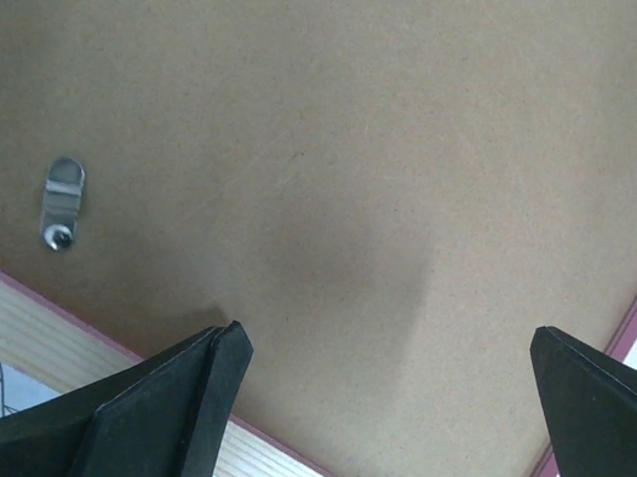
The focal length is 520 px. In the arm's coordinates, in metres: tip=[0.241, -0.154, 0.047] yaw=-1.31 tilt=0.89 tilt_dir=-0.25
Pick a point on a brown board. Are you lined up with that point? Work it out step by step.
Brown board: pixel (360, 153)
Going straight down, the gripper lands at: (337, 313)
Gap right in the picture: about 0.008 m
Gap up in the picture: about 0.054 m
Picture right, in the arm's axes = (cos(yaw), sin(yaw)) = (cos(-1.31), sin(-1.31)) = (0.258, -0.966)
Picture up, in the arm's axes = (-sin(yaw), cos(yaw)) = (0.966, 0.258)
Move = gap right * picture right + gap up * picture up = 0.008 * (0.258, -0.966) + 0.054 * (0.966, 0.258) = (0.054, 0.006) m
New position = tip + move = (0.241, -0.154) + (0.054, 0.006) = (0.295, -0.148) m
Distance to move = sqrt(0.054^2 + 0.006^2) = 0.054 m
Lined up (within 0.02 m)? 0.054 >= 0.02, so no
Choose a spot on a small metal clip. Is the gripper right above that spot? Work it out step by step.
Small metal clip: pixel (61, 201)
Going straight down, the gripper lands at: (337, 313)
Gap right in the picture: about -0.077 m
Gap up in the picture: about 0.037 m
Picture right, in the arm's axes = (cos(yaw), sin(yaw)) = (cos(-1.31), sin(-1.31)) = (0.258, -0.966)
Picture up, in the arm's axes = (-sin(yaw), cos(yaw)) = (0.966, 0.258)
Move = gap right * picture right + gap up * picture up = -0.077 * (0.258, -0.966) + 0.037 * (0.966, 0.258) = (0.016, 0.084) m
New position = tip + move = (0.241, -0.154) + (0.016, 0.084) = (0.257, -0.070) m
Distance to move = sqrt(0.016^2 + 0.084^2) = 0.086 m
Lined up (within 0.02 m)? 0.086 >= 0.02, so no
